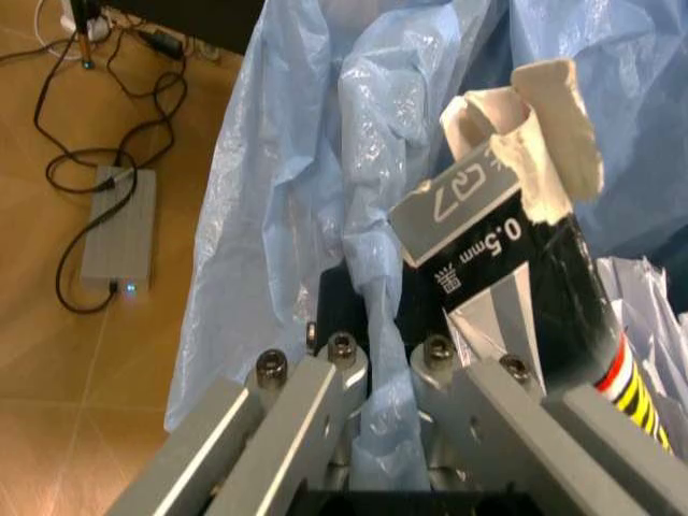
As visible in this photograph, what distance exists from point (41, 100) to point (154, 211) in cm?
38.6

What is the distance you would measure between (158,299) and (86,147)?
391 mm

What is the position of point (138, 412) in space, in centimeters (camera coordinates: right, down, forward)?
(-42.5, 24.2, 73.3)

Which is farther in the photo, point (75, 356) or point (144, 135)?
point (144, 135)

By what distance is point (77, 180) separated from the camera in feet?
2.90

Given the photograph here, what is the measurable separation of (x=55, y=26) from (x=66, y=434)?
3.046 feet

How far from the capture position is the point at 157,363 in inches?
30.81

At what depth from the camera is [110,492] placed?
665 mm

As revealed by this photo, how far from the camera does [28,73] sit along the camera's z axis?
958 mm

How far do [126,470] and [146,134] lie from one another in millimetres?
681

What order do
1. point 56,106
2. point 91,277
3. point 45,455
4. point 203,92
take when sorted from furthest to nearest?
point 203,92 → point 56,106 → point 91,277 → point 45,455

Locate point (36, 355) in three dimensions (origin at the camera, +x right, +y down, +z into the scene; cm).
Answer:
(-62.5, 14.8, 71.4)

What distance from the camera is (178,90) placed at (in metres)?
1.11

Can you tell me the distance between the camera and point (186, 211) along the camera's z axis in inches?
37.81

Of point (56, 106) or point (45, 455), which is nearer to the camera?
point (45, 455)

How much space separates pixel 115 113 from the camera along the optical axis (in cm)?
100.1

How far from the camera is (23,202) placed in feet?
2.69

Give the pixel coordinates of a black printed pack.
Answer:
(538, 290)
